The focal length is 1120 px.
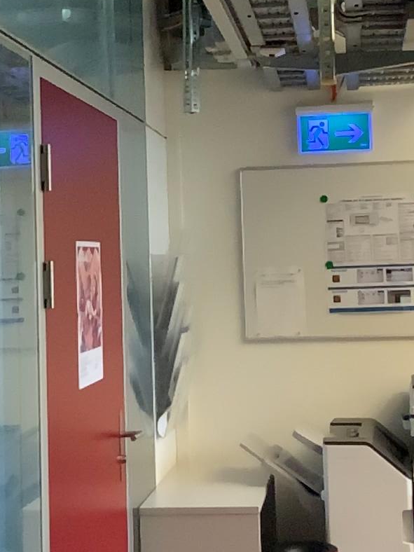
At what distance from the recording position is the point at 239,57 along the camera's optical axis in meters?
4.01

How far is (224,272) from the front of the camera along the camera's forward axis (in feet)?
15.7

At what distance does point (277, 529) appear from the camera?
406 cm

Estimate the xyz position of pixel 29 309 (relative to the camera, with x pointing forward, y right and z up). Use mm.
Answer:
(2888, -453, -84)

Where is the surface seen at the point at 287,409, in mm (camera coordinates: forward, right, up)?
(4792, 341, -559)

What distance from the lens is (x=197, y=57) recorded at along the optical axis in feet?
15.5

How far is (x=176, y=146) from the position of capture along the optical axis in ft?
15.8

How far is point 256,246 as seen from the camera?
15.7ft

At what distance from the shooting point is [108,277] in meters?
3.57

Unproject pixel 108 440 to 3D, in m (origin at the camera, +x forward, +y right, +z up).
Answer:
(3.49, -0.30, -0.50)

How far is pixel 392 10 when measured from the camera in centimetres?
343

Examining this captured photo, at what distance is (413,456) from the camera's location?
417cm
